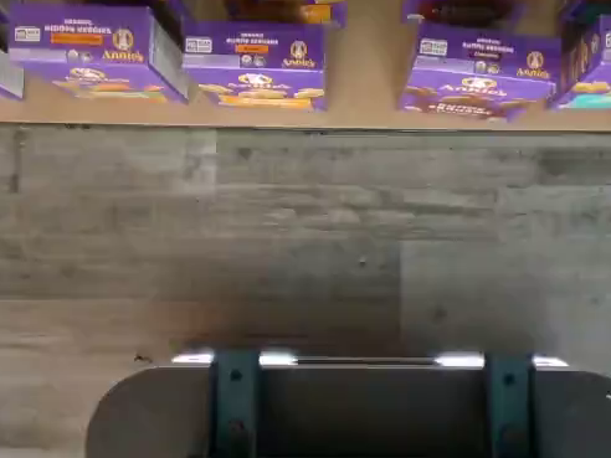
How far does the surface at (334, 242) lie from the point of view of this shot, in cm?
Answer:
99.5
Quick one: depth of the surface at (102, 300), in cm?
Answer:
100.6
I need to know if the surface at (515, 6) is closer than 150 cm to the camera. Yes or no?
Answer:
yes
Give the depth of the surface at (195, 338) relative to the camera. In cm, please.
Answer:
100.0
